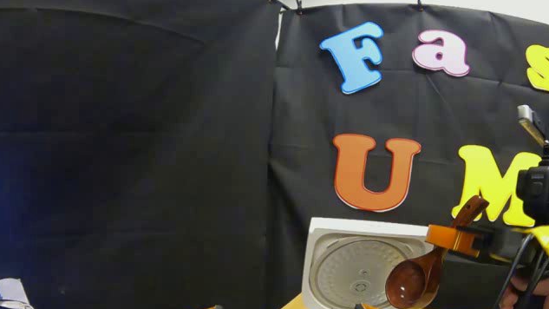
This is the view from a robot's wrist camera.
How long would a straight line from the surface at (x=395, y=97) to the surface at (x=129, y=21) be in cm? Approximately 89.4 centimetres.
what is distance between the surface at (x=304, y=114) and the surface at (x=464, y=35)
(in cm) Approximately 74.0 centimetres.
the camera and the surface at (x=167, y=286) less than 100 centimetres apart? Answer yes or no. Yes.
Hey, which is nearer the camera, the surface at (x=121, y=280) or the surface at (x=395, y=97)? The surface at (x=121, y=280).
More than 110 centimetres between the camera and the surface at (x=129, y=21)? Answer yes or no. No.
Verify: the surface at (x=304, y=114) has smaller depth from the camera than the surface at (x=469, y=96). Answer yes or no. No.
